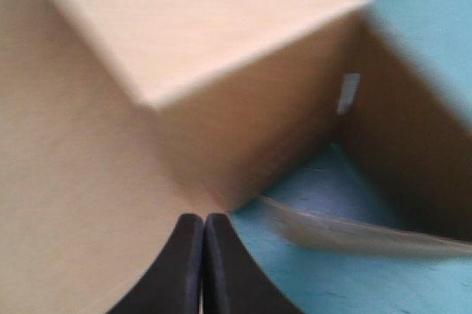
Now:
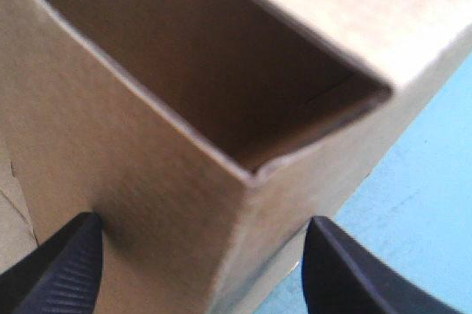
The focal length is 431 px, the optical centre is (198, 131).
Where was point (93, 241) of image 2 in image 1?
on the gripper
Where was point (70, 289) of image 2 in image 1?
on the gripper
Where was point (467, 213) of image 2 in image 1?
out of view
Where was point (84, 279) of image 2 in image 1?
on the gripper
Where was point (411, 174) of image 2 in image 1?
out of view
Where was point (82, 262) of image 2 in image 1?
on the gripper
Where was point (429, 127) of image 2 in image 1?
out of view
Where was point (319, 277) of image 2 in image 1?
on the gripper
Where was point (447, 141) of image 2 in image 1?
out of view
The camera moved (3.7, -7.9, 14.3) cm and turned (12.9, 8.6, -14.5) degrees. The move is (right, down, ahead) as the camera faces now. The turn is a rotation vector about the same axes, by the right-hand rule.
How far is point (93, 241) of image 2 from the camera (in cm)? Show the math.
In image 1: it moves with the camera, so can't triangulate
Depth ≈ 11.1 cm
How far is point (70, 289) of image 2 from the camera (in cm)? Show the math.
In image 1: it moves with the camera, so can't triangulate
Depth ≈ 9.6 cm
